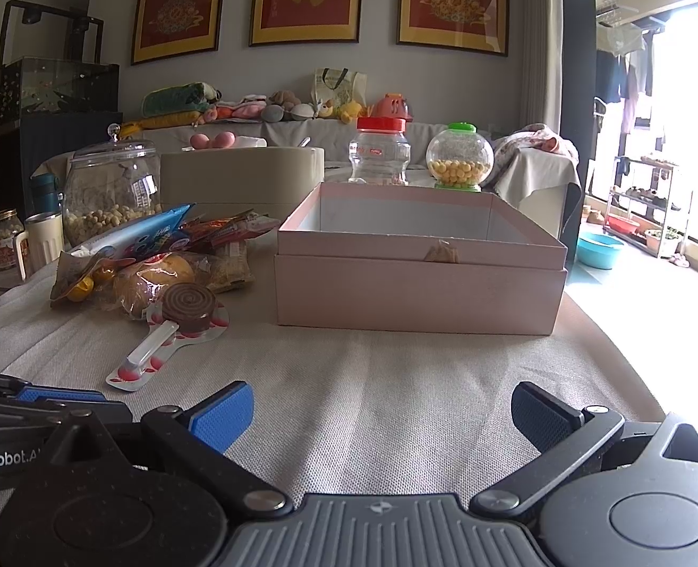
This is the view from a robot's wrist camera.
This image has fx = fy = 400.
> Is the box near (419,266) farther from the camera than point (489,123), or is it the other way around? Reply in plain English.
Comparing how far the box near (419,266) and point (489,123) are from the camera, the farther is point (489,123).
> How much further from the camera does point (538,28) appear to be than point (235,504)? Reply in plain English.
In this image, point (538,28) is behind point (235,504) by roughly 159.0cm.
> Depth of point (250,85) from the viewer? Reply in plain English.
Seen from the camera, point (250,85) lies at a depth of 218.8cm.
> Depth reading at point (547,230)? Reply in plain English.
Point (547,230) is at a depth of 156.1cm.
